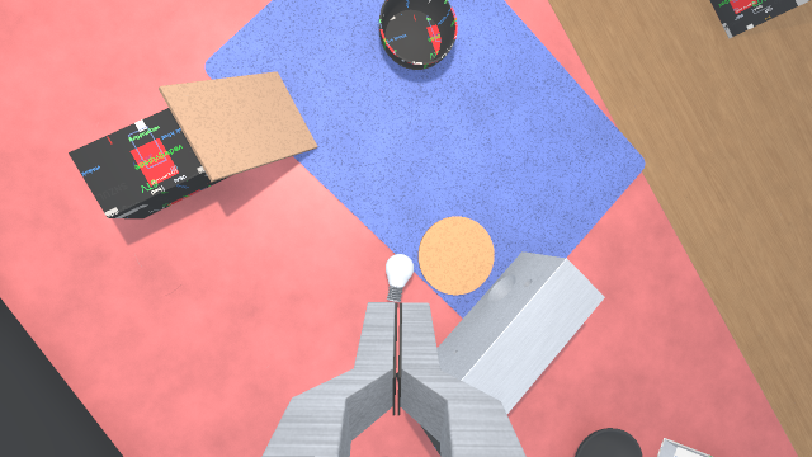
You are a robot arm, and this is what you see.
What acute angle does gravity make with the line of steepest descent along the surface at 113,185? Roughly 90 deg
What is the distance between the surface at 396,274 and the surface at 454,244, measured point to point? Roughly 0.085 meters
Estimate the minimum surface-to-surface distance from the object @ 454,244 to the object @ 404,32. Roughly 0.170 meters
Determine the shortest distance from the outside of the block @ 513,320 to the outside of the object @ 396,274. Roughly 0.076 meters
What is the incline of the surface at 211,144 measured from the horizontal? Roughly 37 deg
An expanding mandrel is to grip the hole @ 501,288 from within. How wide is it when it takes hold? Roughly 0.042 meters
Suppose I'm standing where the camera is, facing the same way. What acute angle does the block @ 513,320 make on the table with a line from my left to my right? Roughly 47 deg
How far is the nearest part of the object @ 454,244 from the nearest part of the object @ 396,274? Roughly 0.012 meters
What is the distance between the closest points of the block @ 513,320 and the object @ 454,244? Roughly 0.012 meters
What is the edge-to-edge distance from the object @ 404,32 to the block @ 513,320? Roughly 0.242 meters
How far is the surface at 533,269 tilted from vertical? Roughly 0 deg
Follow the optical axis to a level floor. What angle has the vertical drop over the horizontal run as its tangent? Roughly 80 deg
